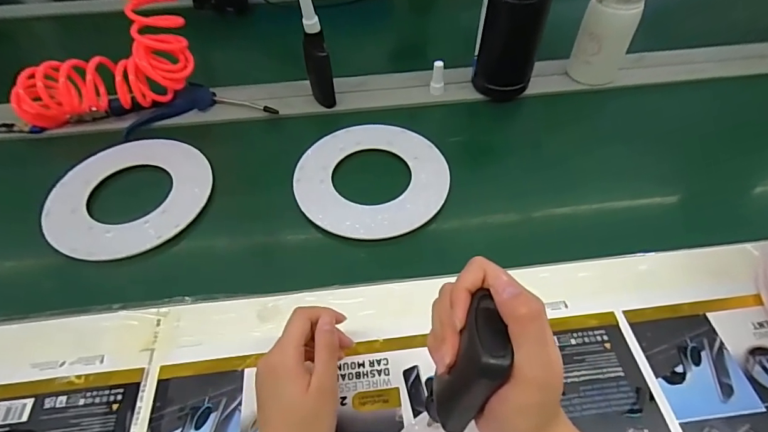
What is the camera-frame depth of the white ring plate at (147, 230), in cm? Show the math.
Edges: (42, 232), (210, 165)
Physical span across the line of sight ≈ 22.2 cm
Span in pixels = √((210 − 42)² + (232 − 165)²) = 181 px
Focal length ≈ 430 px
Distance = focal length × physical span ÷ span in pixels = 430 × 22.2 ÷ 181 = 52.7 cm
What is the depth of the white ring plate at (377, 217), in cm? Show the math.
Edges: (292, 181), (450, 181)
Physical span across the line of sight ≈ 19.9 cm
Span in pixels = 450 − 292 = 158 px
Distance = focal length × physical span ÷ span in pixels = 430 × 19.9 ÷ 158 = 54.2 cm
